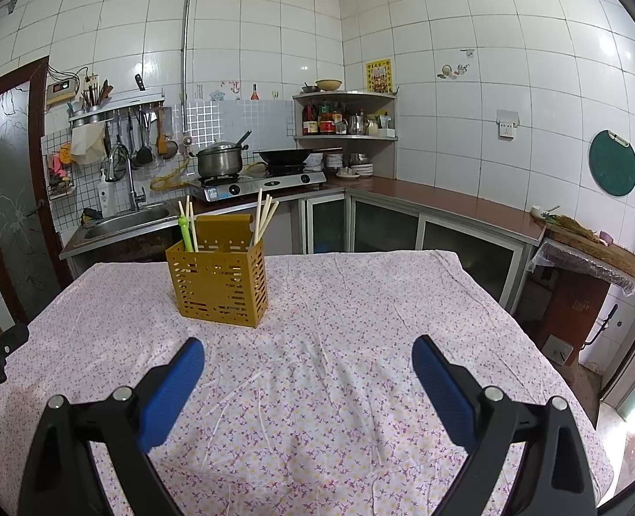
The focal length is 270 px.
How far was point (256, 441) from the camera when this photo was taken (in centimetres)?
24.0

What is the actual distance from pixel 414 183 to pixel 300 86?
1130 millimetres

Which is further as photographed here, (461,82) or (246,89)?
(246,89)

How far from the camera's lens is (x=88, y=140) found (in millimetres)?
915

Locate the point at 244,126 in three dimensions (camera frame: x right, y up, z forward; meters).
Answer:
(-0.485, 0.892, 1.622)

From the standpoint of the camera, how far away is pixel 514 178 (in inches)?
47.87

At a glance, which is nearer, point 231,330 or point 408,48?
point 231,330

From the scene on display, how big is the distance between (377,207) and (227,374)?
4.245ft

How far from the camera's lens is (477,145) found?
1.344 meters

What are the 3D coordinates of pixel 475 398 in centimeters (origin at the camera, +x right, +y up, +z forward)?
(4.9, -4.3, 6.4)

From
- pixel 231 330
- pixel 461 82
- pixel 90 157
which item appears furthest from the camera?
pixel 461 82

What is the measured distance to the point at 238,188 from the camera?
1.236 metres

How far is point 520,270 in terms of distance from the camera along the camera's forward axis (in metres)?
0.852

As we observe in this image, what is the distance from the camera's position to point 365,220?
157.0 centimetres

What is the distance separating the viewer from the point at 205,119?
56.51 inches

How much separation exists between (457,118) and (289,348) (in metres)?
1.706

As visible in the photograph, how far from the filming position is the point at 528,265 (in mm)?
840

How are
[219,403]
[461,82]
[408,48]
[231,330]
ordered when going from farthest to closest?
[408,48] > [461,82] > [231,330] > [219,403]

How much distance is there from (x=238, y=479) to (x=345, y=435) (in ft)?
0.412

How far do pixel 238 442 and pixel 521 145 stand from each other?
1.745 m

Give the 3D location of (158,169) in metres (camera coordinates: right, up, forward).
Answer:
(-0.938, 0.532, 1.336)

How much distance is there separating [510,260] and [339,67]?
2023mm

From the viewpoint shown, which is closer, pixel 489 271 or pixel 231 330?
pixel 231 330
